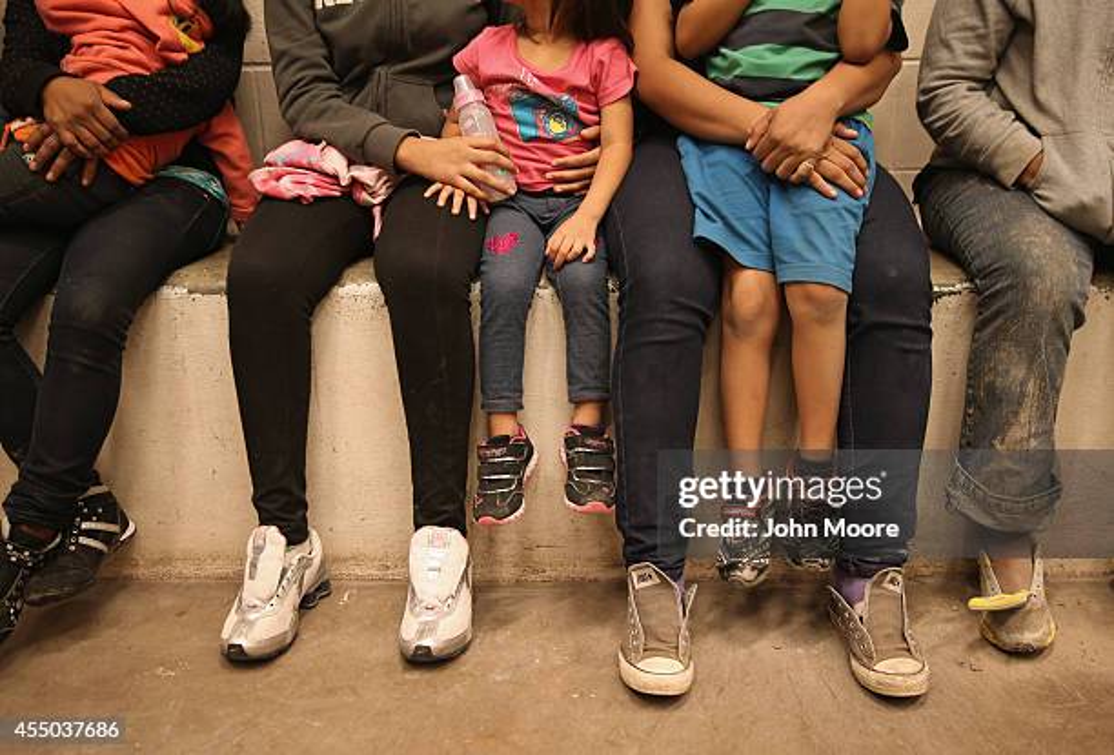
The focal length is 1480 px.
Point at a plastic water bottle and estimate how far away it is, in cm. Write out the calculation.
Pixel: (479, 126)
Opposite edges: (459, 77), (506, 197)
Size in pixels = sqrt((506 - 459)**2 + (197 - 77)**2) = 129 px
Physical size ~ 20.2 cm
Depth = focal length * physical size / size in pixels = 1480 * 20.2 / 129 = 231.8 cm
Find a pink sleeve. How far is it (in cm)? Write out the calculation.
Pixel: (612, 71)
Opposite edges: (610, 40), (612, 102)
Size in pixels = sqrt((612 - 610)**2 + (102 - 40)**2) = 62 px
Physical size ~ 9.7 cm
Depth = focal length * physical size / size in pixels = 1480 * 9.7 / 62 = 231.5 cm
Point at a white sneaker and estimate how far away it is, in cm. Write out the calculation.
Pixel: (273, 595)
Opposite edges: (241, 659), (310, 530)
Size in pixels = sqrt((310 - 241)**2 + (659 - 530)**2) = 146 px
Physical size ~ 22.0 cm
Depth = focal length * physical size / size in pixels = 1480 * 22.0 / 146 = 223.0 cm
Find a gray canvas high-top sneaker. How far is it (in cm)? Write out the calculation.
Pixel: (656, 634)
Opposite edges: (652, 564), (659, 694)
Size in pixels = sqrt((659 - 652)**2 + (694 - 564)**2) = 130 px
Physical size ~ 18.6 cm
Depth = focal length * physical size / size in pixels = 1480 * 18.6 / 130 = 211.8 cm
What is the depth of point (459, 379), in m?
2.191
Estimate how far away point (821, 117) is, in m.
2.179
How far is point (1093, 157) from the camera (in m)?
2.206
